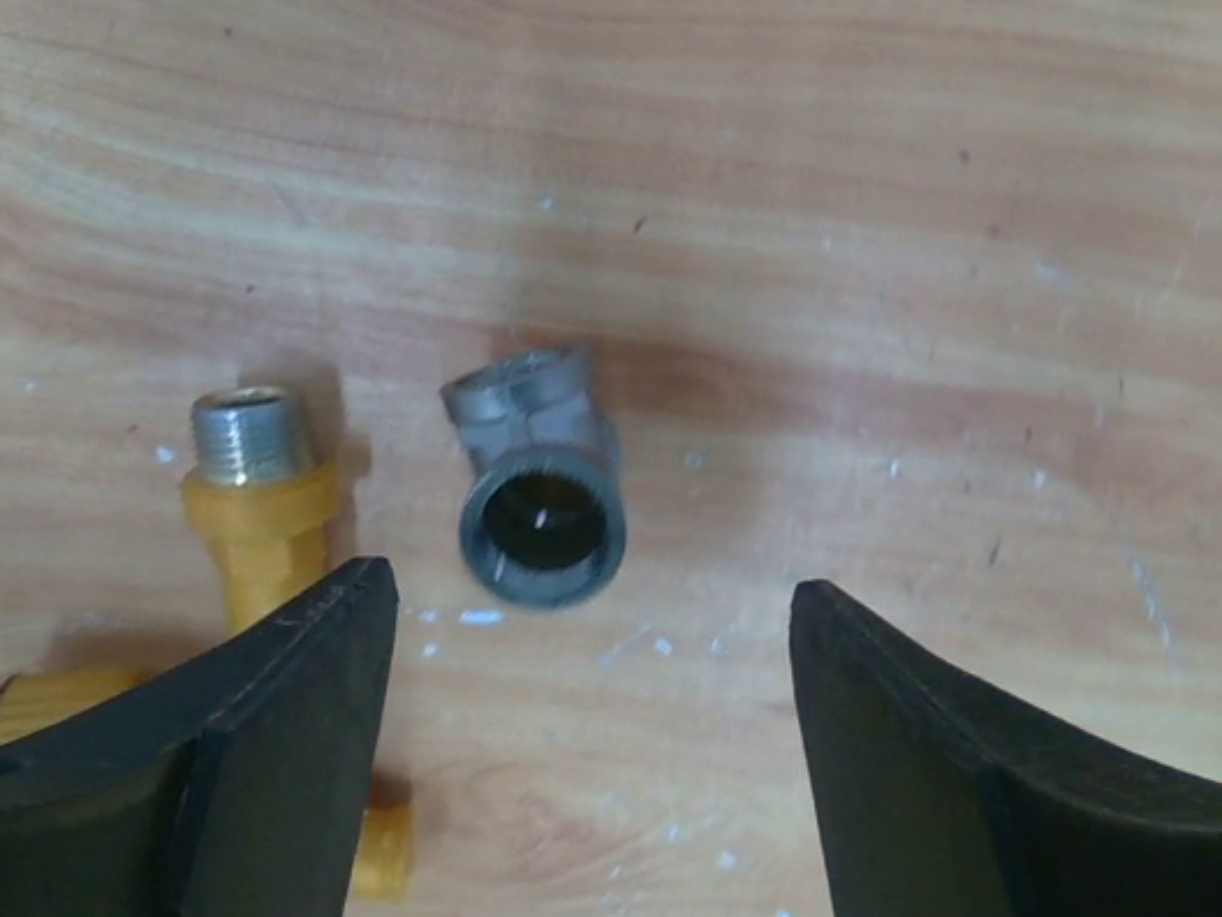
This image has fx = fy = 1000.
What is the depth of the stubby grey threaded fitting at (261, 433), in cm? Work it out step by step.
Real size ≈ 1.9 cm
Edges: (196, 442), (306, 428)
Apparent size = √((306 − 196)² + (442 − 428)²) = 111 px
Depth = focal length × real size / apparent size = 1000 × 1.9 / 111 = 17.1 cm
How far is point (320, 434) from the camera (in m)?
0.195
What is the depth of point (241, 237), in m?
0.185
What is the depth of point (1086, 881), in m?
0.061
